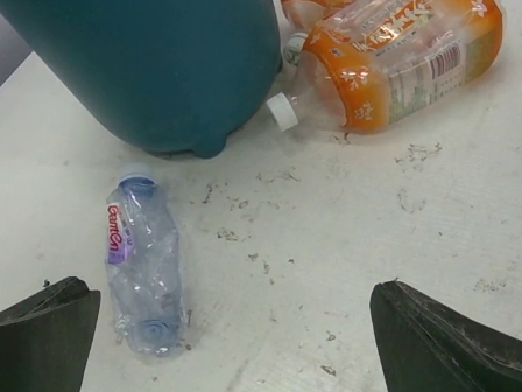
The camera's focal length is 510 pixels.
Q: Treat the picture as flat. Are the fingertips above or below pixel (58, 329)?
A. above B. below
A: A
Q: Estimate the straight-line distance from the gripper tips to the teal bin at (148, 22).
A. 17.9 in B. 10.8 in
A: B
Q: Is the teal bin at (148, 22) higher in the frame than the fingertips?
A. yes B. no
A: A
